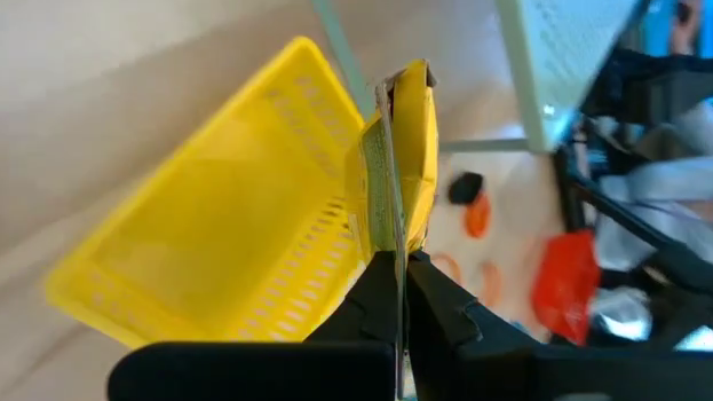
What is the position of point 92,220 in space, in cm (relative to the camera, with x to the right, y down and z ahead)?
(-11.9, 0.9, 16.7)

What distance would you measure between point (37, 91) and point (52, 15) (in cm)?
3.2

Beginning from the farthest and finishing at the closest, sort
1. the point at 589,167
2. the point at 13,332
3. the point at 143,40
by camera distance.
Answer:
the point at 589,167, the point at 143,40, the point at 13,332

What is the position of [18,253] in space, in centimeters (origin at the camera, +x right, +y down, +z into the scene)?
(-13.7, 2.2, 15.0)

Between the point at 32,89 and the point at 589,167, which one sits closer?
the point at 32,89

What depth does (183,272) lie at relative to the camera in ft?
0.64

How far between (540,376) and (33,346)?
0.20 m

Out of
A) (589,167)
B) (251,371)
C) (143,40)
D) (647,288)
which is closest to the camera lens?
(251,371)

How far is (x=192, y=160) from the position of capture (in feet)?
0.64

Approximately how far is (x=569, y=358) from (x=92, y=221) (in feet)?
0.63

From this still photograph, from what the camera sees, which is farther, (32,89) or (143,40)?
(143,40)

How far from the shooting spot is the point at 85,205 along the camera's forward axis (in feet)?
0.54

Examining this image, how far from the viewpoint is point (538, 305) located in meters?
0.55

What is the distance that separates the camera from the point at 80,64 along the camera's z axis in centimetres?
16.1

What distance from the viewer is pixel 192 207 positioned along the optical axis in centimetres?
19.8

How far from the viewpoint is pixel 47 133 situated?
0.507 feet

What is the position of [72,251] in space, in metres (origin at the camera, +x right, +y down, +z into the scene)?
(-0.124, 0.022, 0.162)

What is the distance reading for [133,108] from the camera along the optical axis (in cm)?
17.6

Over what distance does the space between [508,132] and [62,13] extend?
0.44 meters

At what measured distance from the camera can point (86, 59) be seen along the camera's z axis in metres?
0.16

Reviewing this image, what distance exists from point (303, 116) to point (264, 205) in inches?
2.33

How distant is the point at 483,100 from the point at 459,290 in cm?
38.3
